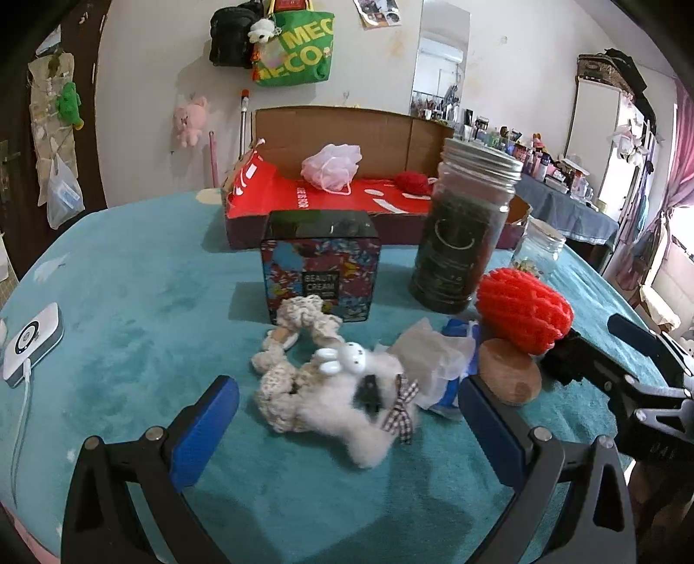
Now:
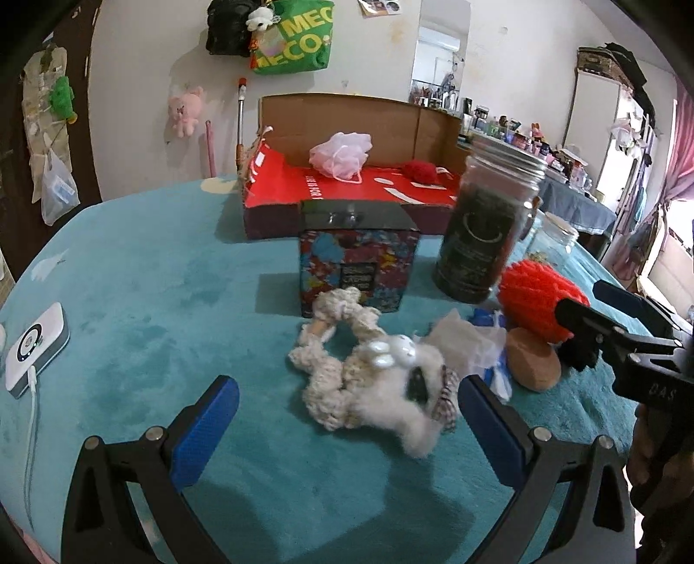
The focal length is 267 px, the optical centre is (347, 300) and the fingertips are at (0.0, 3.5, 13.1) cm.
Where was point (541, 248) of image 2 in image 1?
[528, 257]
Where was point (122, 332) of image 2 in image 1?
[109, 332]
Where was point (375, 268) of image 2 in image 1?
[338, 277]
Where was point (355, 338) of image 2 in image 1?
[315, 345]
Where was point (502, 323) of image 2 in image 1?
[477, 333]
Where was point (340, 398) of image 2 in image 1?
[289, 402]
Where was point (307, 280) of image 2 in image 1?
[272, 287]
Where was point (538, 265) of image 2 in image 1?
[516, 273]
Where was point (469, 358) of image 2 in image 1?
[432, 368]
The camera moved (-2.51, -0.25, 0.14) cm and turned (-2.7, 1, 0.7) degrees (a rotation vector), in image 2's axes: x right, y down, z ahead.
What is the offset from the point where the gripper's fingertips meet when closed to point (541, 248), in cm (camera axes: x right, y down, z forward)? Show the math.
In image 1: (528, 257)
Lens distortion: too large to triangulate
Estimated depth: about 20.1 cm
Right of the camera: about 18.4 cm
Down from the camera: about -5.0 cm
Offset = (right, down, depth) - fingertips = (18.4, -5.0, 20.1) - (0.0, 3.5, 13.1) = (18.4, -8.5, 7.0) cm
Between the fingers? no
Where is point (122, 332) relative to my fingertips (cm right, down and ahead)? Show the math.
In image 1: (109, 332)
Lens distortion: too large to triangulate
Estimated depth: about 14.2 cm
Right of the camera: about -16.4 cm
Down from the camera: about 2.3 cm
Offset = (right, down, depth) - fingertips = (-16.4, 2.3, 14.2) - (0.0, 3.5, 13.1) = (-16.4, -1.2, 1.1) cm
Between the fingers? no
